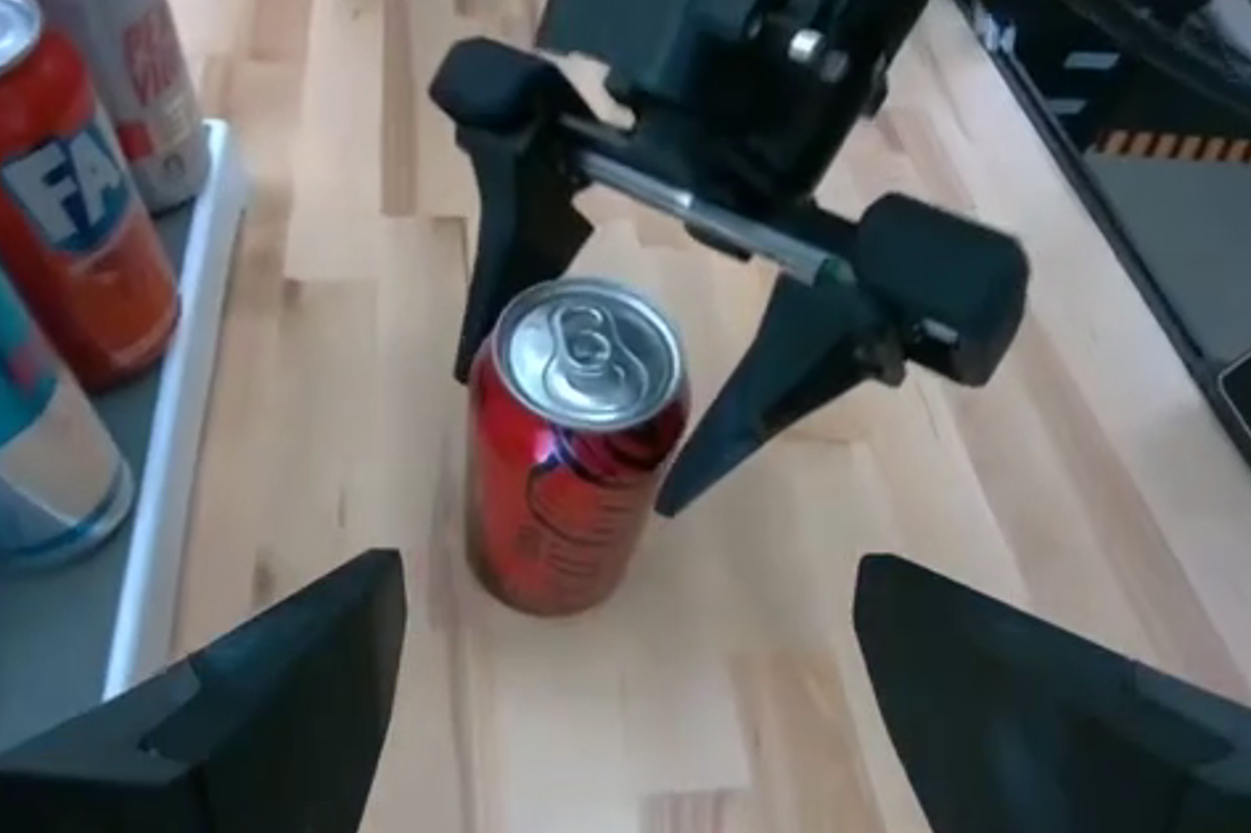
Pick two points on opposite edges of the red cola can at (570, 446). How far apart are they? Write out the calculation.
True size ≈ 6.0 cm
Opposite edges: (468, 444), (674, 449)
Apparent size = √((674 − 468)² + (449 − 444)²) = 206 px
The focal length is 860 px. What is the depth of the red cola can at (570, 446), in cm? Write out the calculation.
Distance from the camera = focal length × true size ÷ apparent size = 860 × 6.0 ÷ 206 = 25.0 cm
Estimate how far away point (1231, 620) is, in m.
0.35
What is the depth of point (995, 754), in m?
0.08
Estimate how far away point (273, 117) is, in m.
0.47
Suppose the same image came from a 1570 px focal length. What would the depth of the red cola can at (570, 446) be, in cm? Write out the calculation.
Distance from the camera = focal length × true size ÷ apparent size = 1570 × 6.0 ÷ 206 = 45.7 cm
